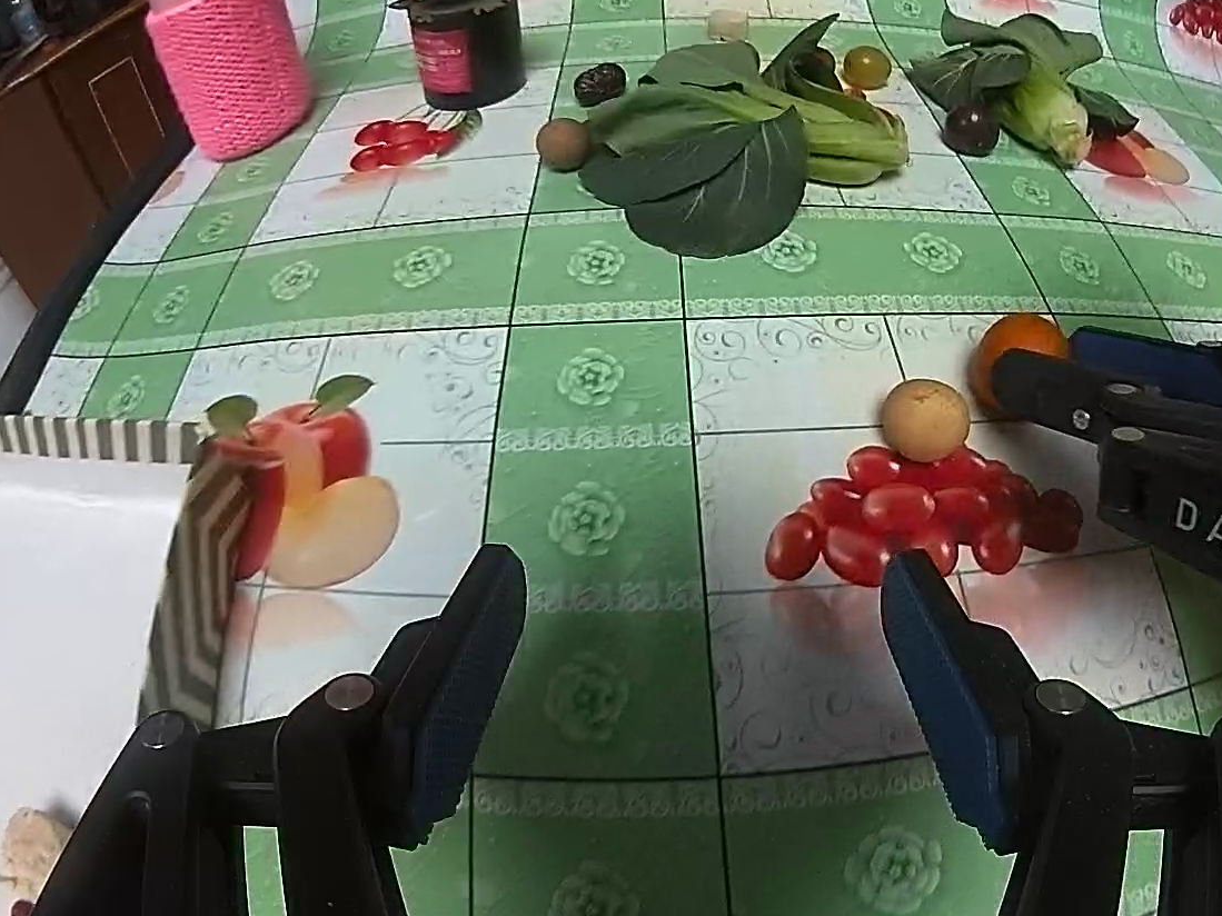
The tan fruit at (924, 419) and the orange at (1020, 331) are 1.7 in apart.
